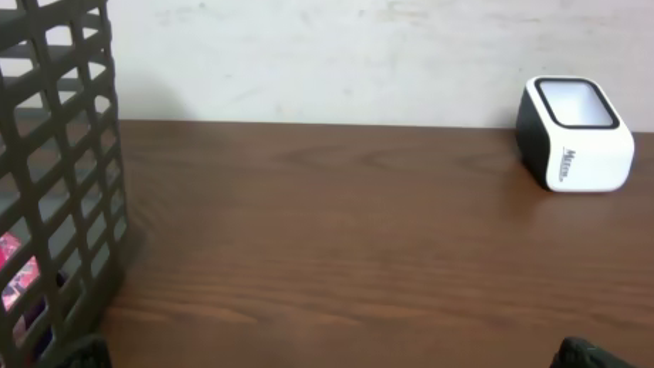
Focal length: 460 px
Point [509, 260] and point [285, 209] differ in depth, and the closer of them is point [509, 260].
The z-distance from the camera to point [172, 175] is 0.498 m.
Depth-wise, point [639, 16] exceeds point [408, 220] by 0.108 m.
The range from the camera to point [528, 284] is 0.356 m.
